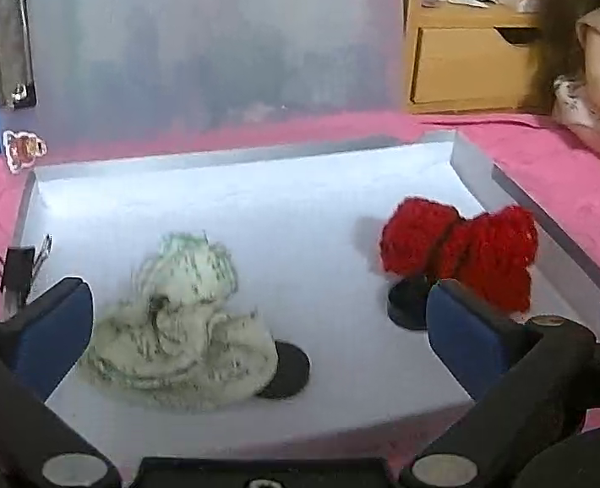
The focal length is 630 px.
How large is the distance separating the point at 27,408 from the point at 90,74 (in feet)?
1.276

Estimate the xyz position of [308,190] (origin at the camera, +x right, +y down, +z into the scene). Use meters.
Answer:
(0.006, -0.036, 0.425)

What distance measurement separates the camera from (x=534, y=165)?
47.9cm

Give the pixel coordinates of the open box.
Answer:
(507, 193)

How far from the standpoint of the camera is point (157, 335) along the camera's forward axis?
10.23 inches

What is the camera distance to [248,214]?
0.400m

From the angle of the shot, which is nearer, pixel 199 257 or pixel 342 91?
pixel 199 257

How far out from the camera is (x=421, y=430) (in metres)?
0.246

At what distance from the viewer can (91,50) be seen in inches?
16.21

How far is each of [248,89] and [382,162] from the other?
0.121 meters

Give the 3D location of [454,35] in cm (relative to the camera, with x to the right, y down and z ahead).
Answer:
(13.9, -18.0, 52.4)

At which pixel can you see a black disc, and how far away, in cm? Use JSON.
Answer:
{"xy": [286, 367], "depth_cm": 29.7}

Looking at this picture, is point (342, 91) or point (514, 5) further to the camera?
point (514, 5)

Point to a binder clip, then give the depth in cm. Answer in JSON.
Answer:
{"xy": [16, 264], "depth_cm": 29.7}

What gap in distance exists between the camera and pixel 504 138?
515 mm

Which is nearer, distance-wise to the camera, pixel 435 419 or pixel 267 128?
pixel 435 419

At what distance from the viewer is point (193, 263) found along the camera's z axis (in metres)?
0.268

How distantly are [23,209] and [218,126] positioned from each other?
0.183 meters

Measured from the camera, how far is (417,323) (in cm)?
32.6

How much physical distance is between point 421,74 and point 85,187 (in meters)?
0.308
